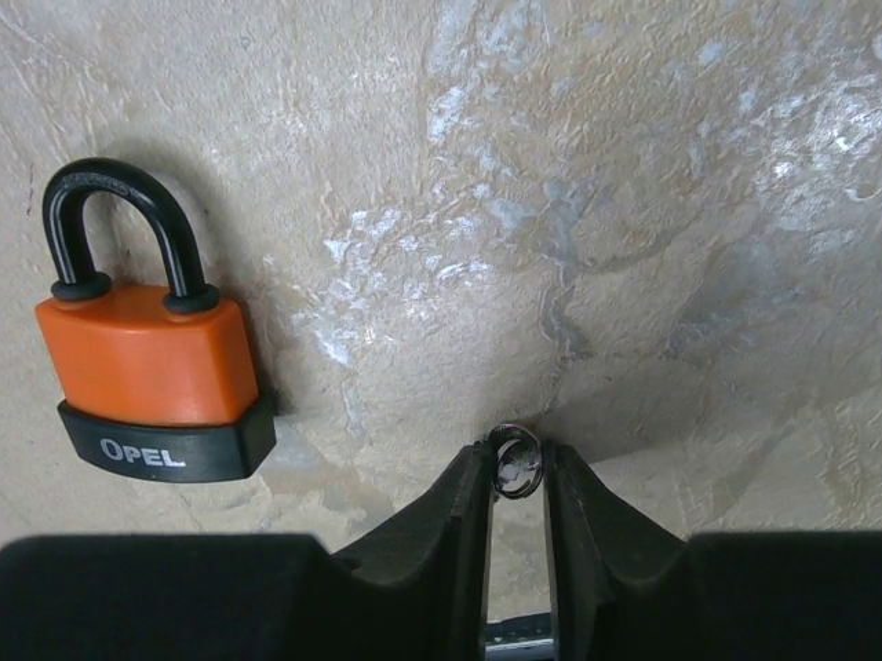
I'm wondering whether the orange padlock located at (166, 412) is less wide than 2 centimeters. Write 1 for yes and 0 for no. 0
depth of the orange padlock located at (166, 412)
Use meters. approximately 0.132 meters
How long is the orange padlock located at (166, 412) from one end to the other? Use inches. approximately 2.8 inches
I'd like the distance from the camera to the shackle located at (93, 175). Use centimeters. approximately 11.5 centimeters
